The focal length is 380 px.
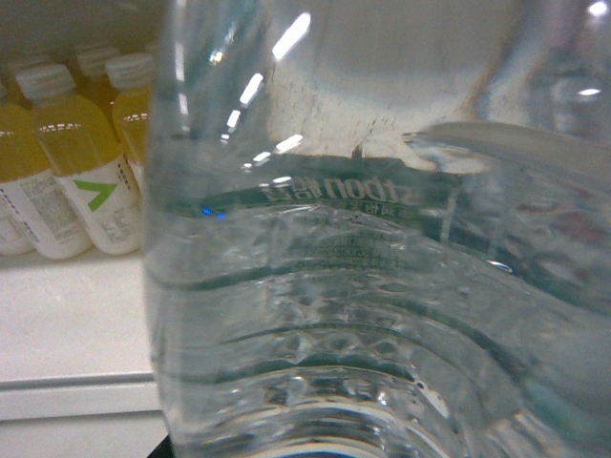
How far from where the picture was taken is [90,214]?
365 millimetres

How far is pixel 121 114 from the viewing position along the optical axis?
1.051 ft

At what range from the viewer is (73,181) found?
349mm

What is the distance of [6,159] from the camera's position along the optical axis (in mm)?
345

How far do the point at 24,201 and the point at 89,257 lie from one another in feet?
0.26

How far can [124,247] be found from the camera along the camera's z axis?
37.3 cm

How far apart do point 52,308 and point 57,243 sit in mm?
72

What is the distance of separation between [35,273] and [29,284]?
0.048 feet

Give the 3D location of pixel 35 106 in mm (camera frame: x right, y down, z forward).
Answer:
(-227, -109, 311)

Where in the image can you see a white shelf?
[66,323]

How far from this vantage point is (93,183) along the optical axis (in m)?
0.35

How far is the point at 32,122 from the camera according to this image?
32.0 cm

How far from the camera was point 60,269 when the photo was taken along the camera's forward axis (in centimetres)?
39.9

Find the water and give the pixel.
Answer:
(362, 316)

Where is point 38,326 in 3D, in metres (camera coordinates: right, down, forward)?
(-0.260, 0.084, 0.359)
